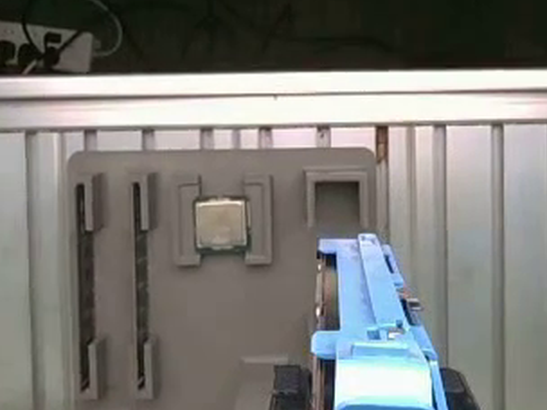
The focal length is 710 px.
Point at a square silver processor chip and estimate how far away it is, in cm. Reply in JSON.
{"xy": [220, 218], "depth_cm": 46.8}
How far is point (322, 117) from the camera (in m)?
0.489
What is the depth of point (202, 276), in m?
0.478
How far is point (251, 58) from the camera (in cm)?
132.5
